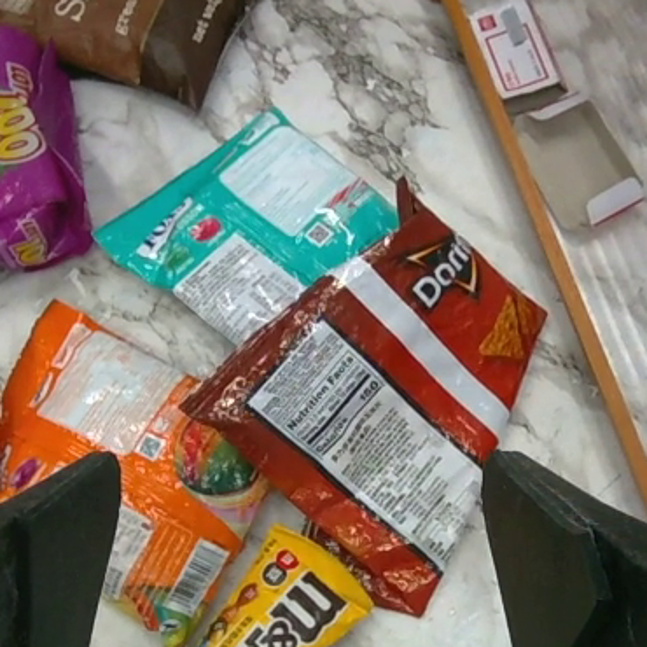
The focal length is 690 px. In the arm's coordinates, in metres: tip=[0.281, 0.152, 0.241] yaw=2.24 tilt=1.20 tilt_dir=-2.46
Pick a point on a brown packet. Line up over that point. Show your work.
Brown packet: pixel (147, 21)
Where the gripper would land: (320, 544)
Error right in the picture ≈ -0.102 m
Error up in the picture ≈ 0.305 m
Picture right, in the arm's axes = (cos(yaw), sin(yaw)) = (cos(2.24), sin(2.24)) = (-0.620, 0.784)
Picture up, in the arm's axes = (-sin(yaw), cos(yaw)) = (-0.784, -0.620)
Move = error right * picture right + error up * picture up = -0.102 * (-0.620, 0.784) + 0.305 * (-0.784, -0.620) = (-0.176, -0.269) m
Target = tip + move = (0.281, 0.152) + (-0.176, -0.269) = (0.105, -0.117) m
Length of the move = sqrt((-0.176)^2 + (-0.269)^2) = 0.321 m
Lined up before moving (within 0.02 m)? 0.321 >= 0.02, so no
